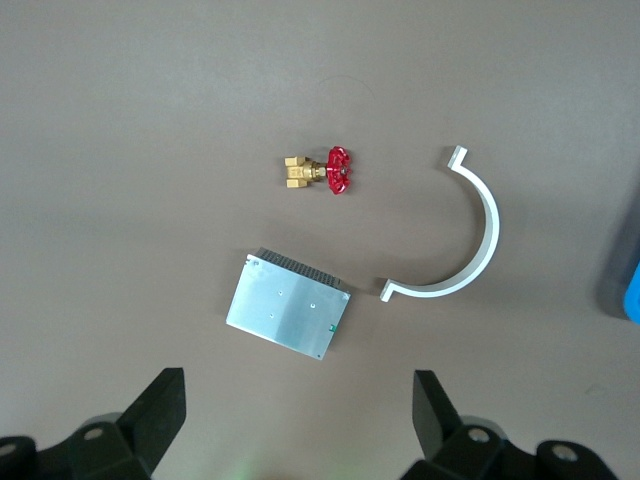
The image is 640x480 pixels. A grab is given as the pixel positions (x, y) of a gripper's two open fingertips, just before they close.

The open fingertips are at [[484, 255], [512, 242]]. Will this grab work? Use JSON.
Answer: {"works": false, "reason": "finger_hits_object"}

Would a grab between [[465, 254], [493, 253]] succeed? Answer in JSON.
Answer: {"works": true}

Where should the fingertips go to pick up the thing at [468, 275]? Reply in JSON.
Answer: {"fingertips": [[463, 233], [505, 252]]}

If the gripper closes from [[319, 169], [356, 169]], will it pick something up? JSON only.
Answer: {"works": true}

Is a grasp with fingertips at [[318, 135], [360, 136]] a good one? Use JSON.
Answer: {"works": false, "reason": "slips"}

